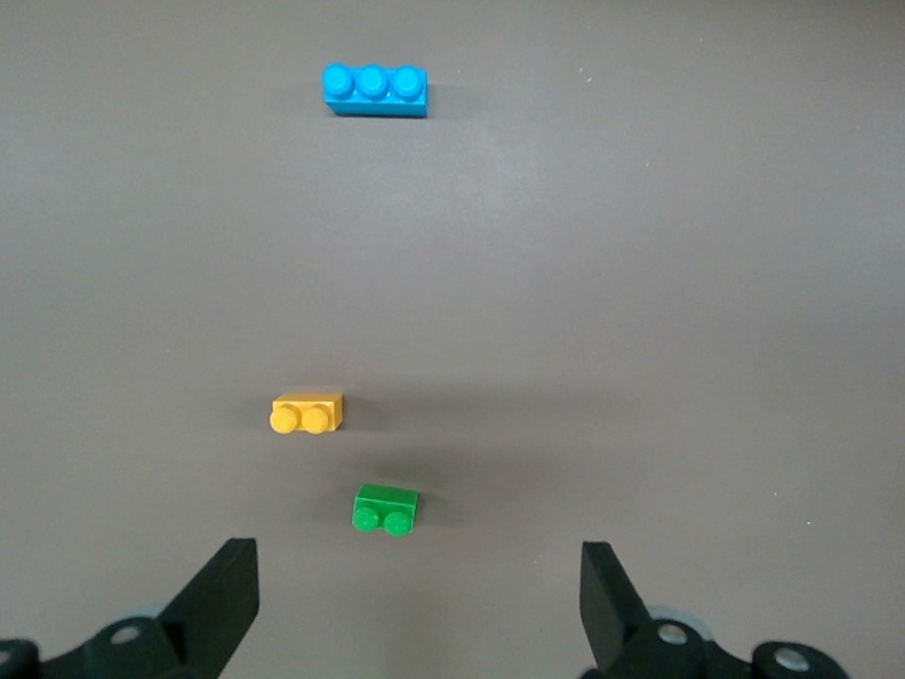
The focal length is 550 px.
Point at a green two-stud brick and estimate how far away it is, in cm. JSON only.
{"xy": [385, 509], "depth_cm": 55.3}
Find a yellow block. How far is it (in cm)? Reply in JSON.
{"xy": [307, 412], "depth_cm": 52.8}
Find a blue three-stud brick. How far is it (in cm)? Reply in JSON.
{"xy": [375, 89], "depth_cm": 48.8}
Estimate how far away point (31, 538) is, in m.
0.607
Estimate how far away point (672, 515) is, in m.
0.604
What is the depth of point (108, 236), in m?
0.560
